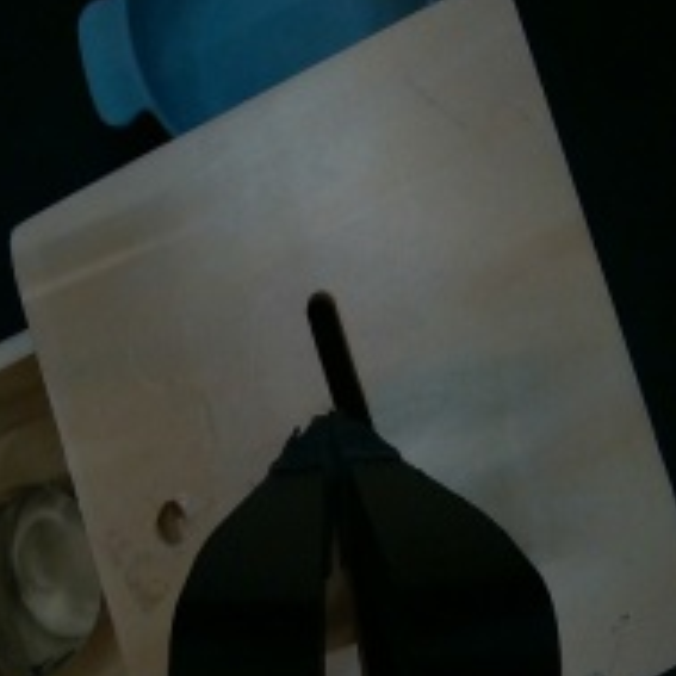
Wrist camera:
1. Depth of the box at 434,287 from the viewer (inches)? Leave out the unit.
5.8
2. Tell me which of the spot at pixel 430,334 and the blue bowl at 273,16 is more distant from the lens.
blue bowl at 273,16
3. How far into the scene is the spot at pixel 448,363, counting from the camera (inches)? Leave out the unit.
5.8
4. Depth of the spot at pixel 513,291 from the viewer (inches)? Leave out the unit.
5.9
